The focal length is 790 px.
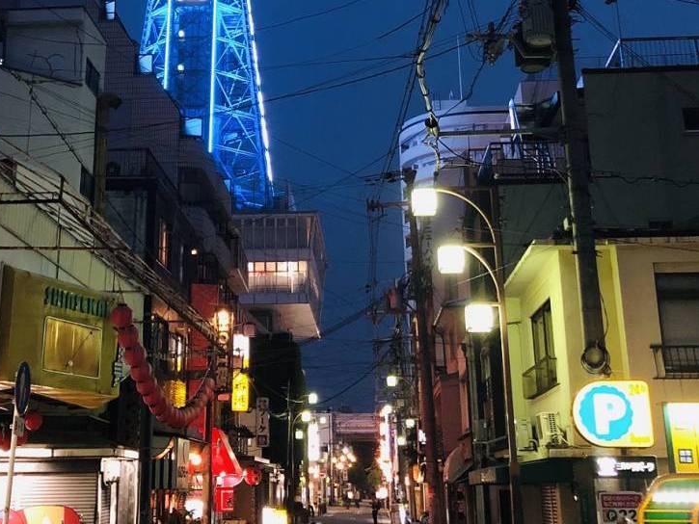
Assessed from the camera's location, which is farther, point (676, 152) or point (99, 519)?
point (676, 152)

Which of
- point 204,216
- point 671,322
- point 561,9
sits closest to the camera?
point 561,9

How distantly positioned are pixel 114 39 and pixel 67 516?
26946mm

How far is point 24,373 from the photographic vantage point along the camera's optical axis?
394 inches

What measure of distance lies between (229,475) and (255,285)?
124 feet

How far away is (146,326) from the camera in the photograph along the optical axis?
2581cm

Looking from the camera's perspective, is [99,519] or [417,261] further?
[417,261]

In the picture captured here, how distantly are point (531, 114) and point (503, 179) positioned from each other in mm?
3982

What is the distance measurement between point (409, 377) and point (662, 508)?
4794 cm

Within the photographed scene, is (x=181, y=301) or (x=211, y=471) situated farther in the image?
(x=211, y=471)

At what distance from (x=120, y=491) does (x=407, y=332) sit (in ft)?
110

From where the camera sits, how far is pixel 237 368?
3718cm

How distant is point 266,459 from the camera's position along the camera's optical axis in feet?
198

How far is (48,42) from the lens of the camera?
28.8 meters

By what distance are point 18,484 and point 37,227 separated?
706 centimetres

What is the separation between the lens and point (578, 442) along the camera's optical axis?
18.3 meters

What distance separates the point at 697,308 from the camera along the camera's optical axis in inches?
784

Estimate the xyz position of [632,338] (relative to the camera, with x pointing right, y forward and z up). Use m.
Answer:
(6.49, 19.27, -1.78)

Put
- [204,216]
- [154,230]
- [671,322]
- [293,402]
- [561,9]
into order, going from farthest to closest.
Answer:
1. [293,402]
2. [204,216]
3. [154,230]
4. [671,322]
5. [561,9]

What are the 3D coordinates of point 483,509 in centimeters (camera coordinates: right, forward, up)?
(502, 3104, -947)

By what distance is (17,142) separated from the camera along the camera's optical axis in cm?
2464

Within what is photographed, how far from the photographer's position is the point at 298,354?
229 ft

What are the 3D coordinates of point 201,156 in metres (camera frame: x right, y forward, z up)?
(-8.37, 43.79, 5.97)
